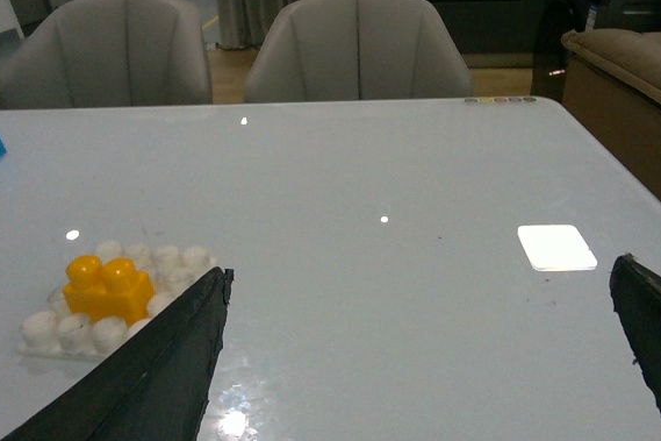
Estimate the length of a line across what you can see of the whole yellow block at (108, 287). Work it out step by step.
Physical span ≈ 4.6 cm
Edges: (106, 315), (111, 261)
Span in pixels = √((111 - 106)² + (315 - 261)²) = 54 px
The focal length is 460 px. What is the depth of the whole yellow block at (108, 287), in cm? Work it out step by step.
Distance from the camera = focal length × physical span / span in pixels = 460 × 4.6 / 54 = 39.2 cm
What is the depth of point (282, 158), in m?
0.700
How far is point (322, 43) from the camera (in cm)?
95.9
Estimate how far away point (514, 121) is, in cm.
80.4
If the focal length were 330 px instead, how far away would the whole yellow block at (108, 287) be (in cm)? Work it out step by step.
Distance from the camera = focal length × physical span / span in pixels = 330 × 4.6 / 54 = 28.1 cm
